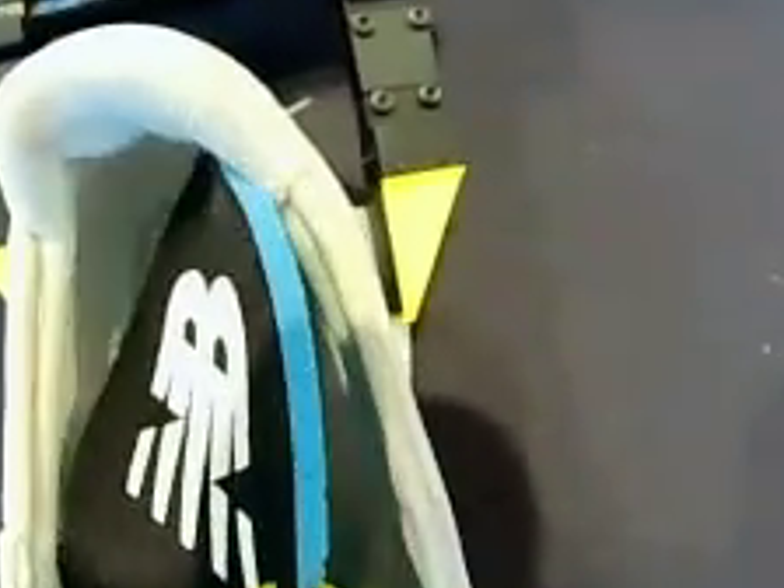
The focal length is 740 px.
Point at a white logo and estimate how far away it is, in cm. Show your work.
Location: (197, 446)
Edge pixels: (180, 278), (193, 547)
Size in the image = sqrt((193 - 180)^2 + (547 - 278)^2) = 269 px
True size ≈ 4.7 cm
Distance from the camera = focal length * true size / size in the image = 740 * 4.7 / 269 = 12.9 cm
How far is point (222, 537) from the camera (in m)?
0.118
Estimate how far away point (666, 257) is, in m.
0.200
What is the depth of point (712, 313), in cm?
19.6
